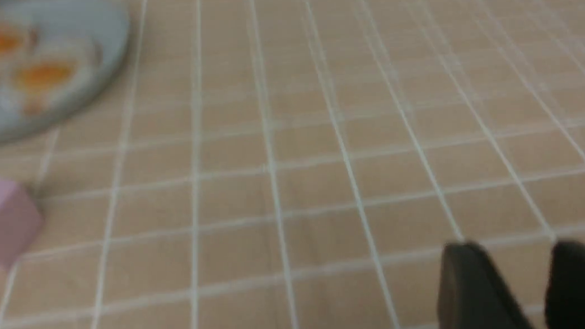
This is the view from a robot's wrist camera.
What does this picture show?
It is a blurry view of a tan surface with a grid of white lines, with part of a plate, a pink object and dark gripper fingers at the edges.

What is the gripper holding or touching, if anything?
The gripper does not appear to be holding anything.

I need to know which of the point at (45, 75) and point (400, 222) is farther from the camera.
The point at (45, 75).

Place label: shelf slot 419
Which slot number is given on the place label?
The slot number is 419.

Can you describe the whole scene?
A tan surface crossed by white grid lines fills most of the view. Part of a grayish-blue plate with orange and white items on it is at the upper left, with a pink block-like object below it at the left edge. Dark gripper fingers poke in at the lower right, and the whole image is blurry.

